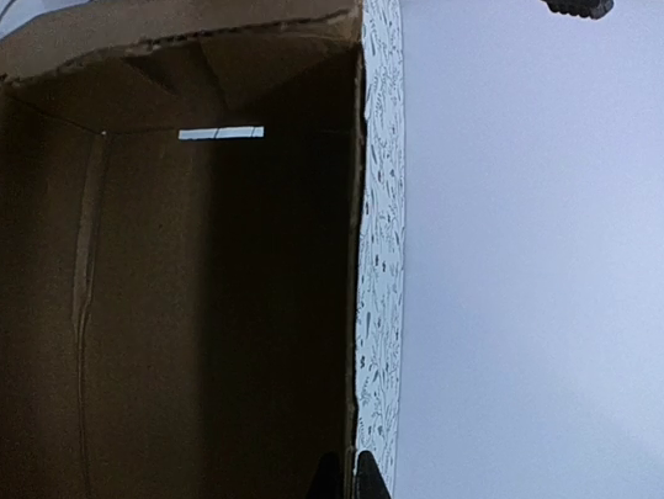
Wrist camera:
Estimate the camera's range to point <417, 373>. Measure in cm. 66.9
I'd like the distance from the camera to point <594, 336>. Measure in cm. 57.5
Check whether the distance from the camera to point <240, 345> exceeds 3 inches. Yes.
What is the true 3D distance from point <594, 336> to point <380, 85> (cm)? 51.0
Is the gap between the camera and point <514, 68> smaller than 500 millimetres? No.
